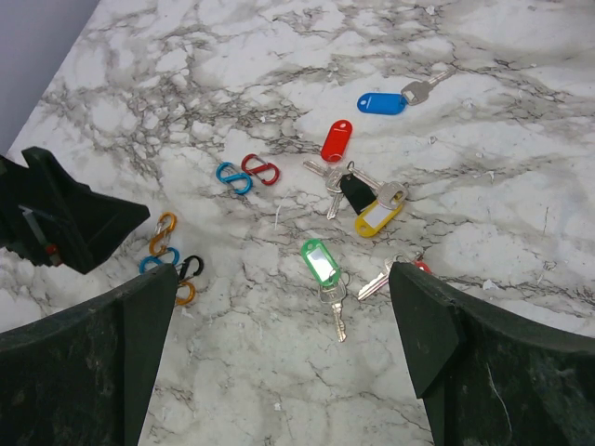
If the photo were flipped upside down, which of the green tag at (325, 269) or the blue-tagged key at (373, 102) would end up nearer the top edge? The green tag
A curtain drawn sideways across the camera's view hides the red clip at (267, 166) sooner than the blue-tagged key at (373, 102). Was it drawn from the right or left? Left
